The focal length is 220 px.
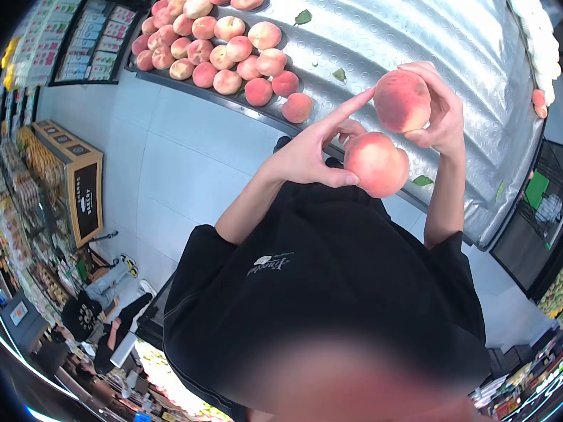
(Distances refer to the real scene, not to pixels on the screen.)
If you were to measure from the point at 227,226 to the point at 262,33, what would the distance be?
440mm

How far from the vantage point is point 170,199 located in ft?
6.176

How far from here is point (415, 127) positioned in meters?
0.180

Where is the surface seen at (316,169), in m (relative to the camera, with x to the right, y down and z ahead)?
(0.042, -0.050, 0.255)

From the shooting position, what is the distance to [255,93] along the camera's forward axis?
1.608ft

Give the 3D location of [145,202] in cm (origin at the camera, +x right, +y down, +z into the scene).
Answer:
(-144.7, -8.5, 197.5)

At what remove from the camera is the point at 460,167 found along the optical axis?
9.37 inches

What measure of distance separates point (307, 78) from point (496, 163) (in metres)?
0.663

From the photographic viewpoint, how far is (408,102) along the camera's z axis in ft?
0.534

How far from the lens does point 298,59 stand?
1.510 feet

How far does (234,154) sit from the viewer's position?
60.68 inches

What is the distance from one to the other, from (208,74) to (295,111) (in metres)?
0.273

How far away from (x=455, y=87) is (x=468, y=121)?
0.364ft

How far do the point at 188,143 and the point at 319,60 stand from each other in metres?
1.465

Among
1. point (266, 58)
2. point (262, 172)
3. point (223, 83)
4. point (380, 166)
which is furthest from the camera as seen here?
point (223, 83)

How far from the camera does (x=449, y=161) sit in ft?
0.792

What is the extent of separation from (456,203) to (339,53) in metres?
0.433

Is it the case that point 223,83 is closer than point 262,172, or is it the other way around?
point 262,172

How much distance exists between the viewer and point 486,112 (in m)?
0.345

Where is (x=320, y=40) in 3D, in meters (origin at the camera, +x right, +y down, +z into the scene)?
(0.087, -0.417, 0.400)

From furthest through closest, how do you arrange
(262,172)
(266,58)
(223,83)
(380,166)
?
1. (223,83)
2. (266,58)
3. (262,172)
4. (380,166)
